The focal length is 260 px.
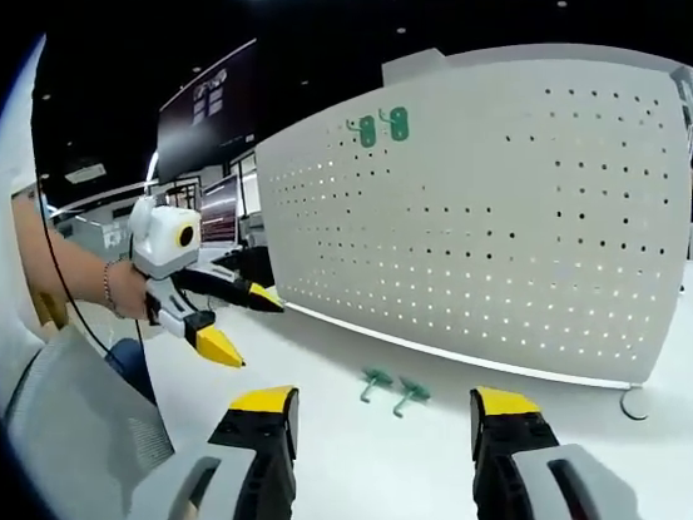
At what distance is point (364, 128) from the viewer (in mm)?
332

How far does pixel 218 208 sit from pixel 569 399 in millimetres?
1060

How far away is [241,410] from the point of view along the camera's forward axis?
0.08 m

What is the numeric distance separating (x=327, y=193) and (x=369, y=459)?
0.37 metres

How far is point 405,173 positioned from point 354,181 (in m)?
0.09

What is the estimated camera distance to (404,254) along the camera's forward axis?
13.59 inches

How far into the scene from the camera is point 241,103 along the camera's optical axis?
62.8 cm

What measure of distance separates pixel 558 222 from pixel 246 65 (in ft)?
2.78

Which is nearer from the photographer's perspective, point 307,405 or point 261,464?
point 261,464

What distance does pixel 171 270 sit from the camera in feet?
0.79

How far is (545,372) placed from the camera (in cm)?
23.9

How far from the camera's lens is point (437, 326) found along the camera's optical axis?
0.34 m

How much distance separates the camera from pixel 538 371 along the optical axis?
24.6 cm

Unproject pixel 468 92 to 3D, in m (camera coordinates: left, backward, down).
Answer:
(-0.126, -0.226, -0.187)

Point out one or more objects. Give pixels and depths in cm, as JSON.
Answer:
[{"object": "white pegboard", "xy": [503, 211], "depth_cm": 24.1}]

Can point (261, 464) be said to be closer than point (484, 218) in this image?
Yes

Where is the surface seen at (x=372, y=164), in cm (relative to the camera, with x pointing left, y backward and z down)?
(-3.3, -34.0, -12.8)

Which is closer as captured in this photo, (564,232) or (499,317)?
(564,232)
